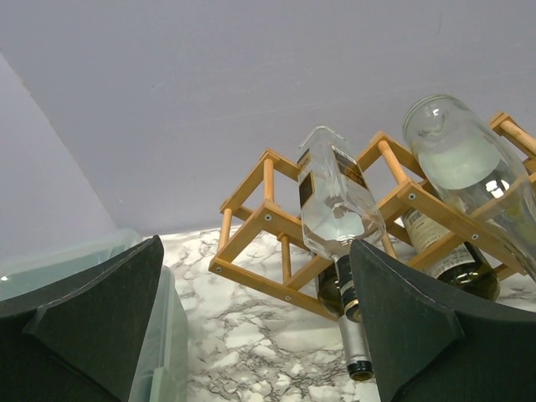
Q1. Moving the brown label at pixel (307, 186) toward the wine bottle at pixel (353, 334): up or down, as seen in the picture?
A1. down

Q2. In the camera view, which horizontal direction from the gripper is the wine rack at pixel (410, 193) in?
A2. right

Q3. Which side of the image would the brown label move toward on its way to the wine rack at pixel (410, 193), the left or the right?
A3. right

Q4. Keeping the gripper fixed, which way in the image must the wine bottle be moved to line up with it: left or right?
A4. left

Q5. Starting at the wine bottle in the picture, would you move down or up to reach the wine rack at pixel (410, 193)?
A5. up

